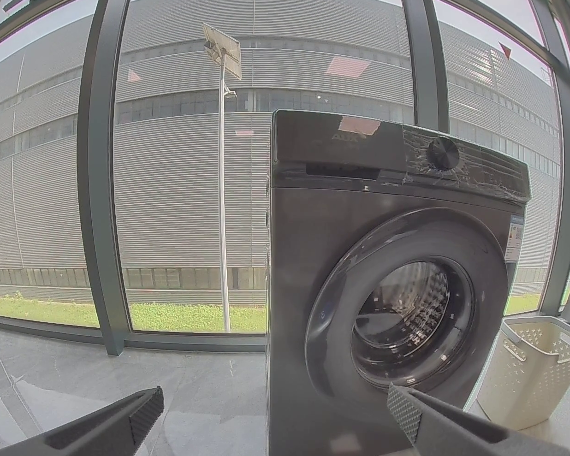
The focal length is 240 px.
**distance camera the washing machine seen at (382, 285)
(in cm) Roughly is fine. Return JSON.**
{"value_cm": 44}

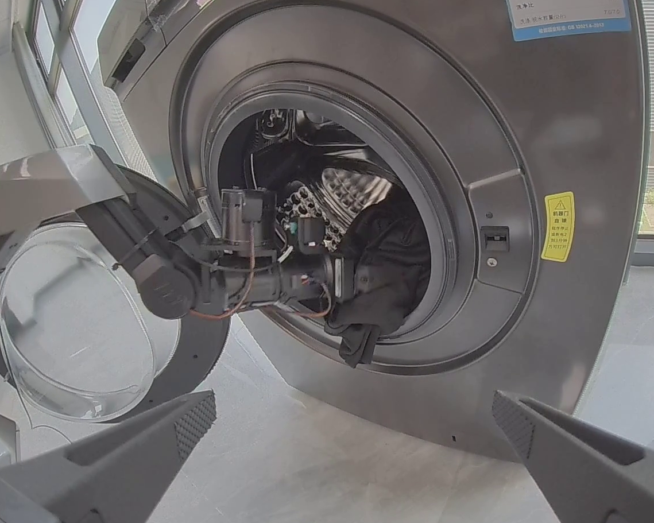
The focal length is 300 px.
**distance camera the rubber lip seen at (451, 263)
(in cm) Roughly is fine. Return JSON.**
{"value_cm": 24}

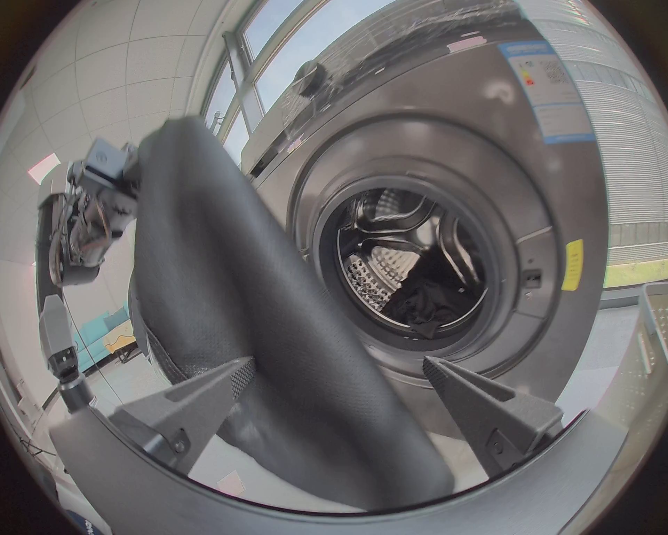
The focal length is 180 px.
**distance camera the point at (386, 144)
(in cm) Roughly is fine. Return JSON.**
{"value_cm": 18}

